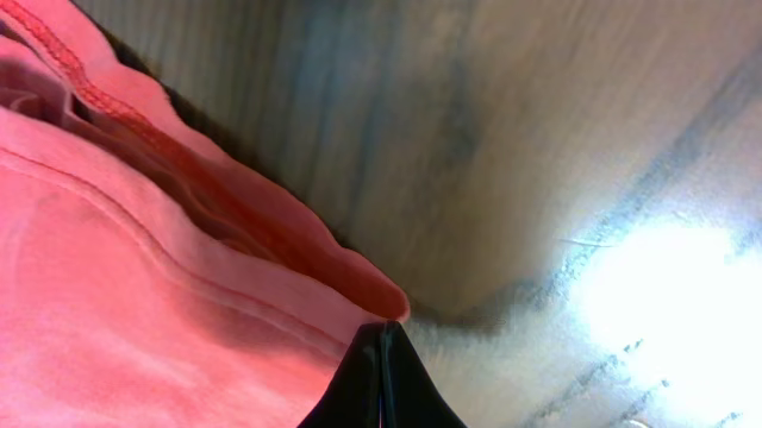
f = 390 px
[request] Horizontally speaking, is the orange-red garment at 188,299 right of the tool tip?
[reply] No
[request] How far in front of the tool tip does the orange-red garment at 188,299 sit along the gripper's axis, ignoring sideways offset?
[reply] Depth-wise, along the approach, the orange-red garment at 188,299 lies in front of the fingers by 1.5 centimetres.
